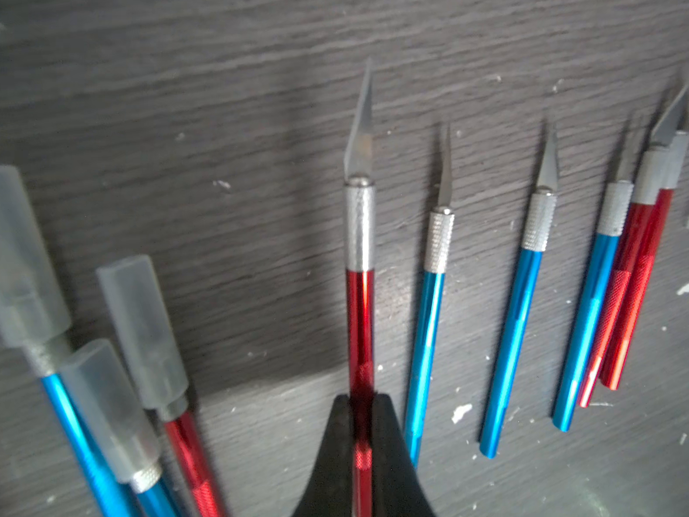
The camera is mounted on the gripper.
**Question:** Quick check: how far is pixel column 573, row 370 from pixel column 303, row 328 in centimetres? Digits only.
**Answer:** 13

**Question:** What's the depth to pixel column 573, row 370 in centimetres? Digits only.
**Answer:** 13

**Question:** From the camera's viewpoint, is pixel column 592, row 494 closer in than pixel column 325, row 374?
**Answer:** No

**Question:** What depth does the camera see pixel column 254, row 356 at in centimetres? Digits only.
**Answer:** 10

